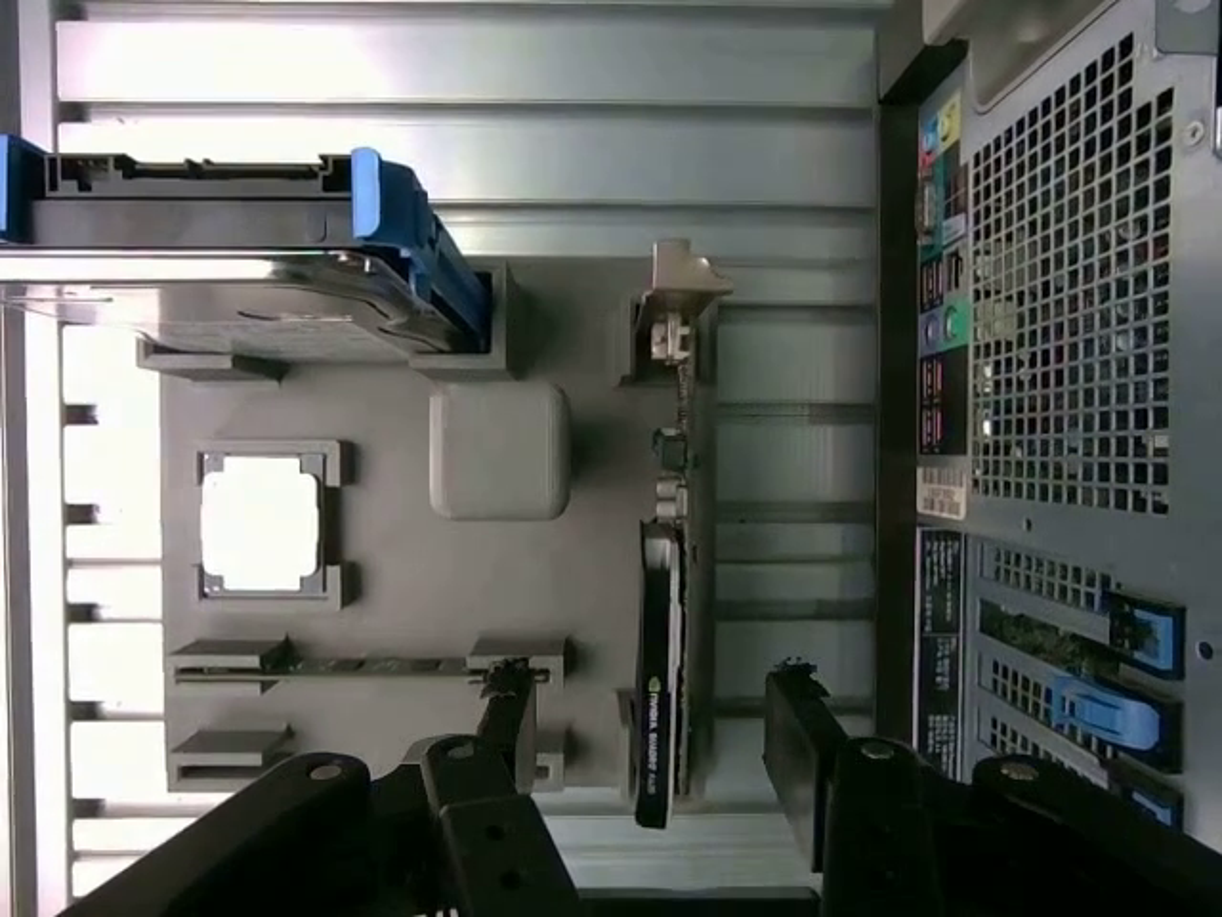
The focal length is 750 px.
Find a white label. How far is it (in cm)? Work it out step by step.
Position in the image: (940, 486)
Edge pixels: (942, 467), (942, 516)
Apparent size = 516 - 467 = 49 px
True size ~ 1.8 cm
Distance from the camera = focal length * true size / apparent size = 750 * 1.8 / 49 = 27.6 cm
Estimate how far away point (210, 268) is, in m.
0.147
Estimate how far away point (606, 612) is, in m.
0.298
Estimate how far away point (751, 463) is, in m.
0.302
